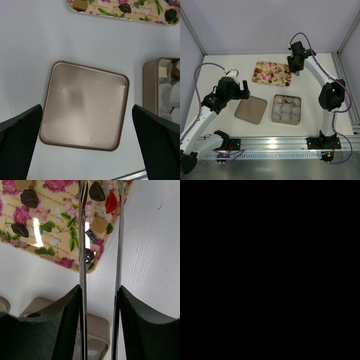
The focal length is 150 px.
The approach-axis offset between the TCP and the floral tray at pixel (57,251) is 0.123 m.
From the hand's current position, the floral tray at pixel (57,251) is to the left.
